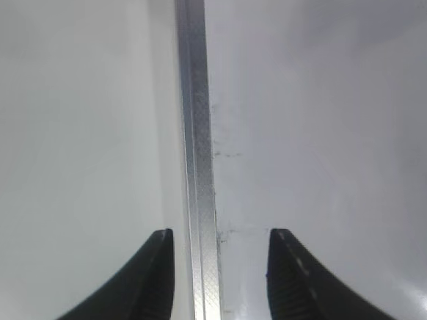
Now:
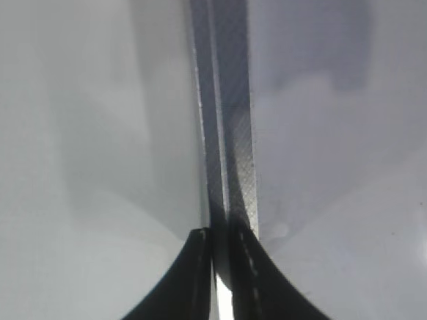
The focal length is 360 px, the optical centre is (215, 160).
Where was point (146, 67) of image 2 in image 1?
[149, 15]
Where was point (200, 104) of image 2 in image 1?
[177, 38]
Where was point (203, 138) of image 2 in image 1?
[178, 57]
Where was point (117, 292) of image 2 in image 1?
[121, 154]
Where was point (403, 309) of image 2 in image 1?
[301, 184]
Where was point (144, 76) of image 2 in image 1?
[148, 21]
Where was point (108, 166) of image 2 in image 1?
[123, 71]
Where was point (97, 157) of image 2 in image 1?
[118, 65]
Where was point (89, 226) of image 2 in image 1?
[108, 107]
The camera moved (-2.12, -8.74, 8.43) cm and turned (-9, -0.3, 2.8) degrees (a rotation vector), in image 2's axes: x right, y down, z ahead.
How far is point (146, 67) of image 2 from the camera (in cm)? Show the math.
Same point in image 1: (149, 15)
Lens distortion: small
With the camera's turn undone = (149, 15) rotated by (9, 0.3, -2.8) degrees = (137, -52)
Shift in y = -52 - 67 = -119 px
Pixels from centre = -52 - 160 = -212 px
Depth = (focal length * move down - pixels from centre * move ahead) / shift = (360 * (-8.74) - (-212) * 8.43) / (-119) = (-3146.4 - (-1787.16)) / (-119) = -1359.24 / (-119) = 11.4 cm
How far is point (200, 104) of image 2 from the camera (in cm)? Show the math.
Same point in image 1: (177, 38)
Lens distortion: small
With the camera's turn undone = (177, 38) rotated by (9, 0.3, -2.8) degrees = (169, -27)
Shift in y = -27 - 104 = -131 px
Pixels from centre = -27 - 160 = -187 px
Depth = (focal length * move down - pixels from centre * move ahead) / shift = (360 * (-8.74) - (-187) * 8.43) / (-131) = (-3146.4 - (-1576.41)) / (-131) = -1569.99 / (-131) = 12.0 cm
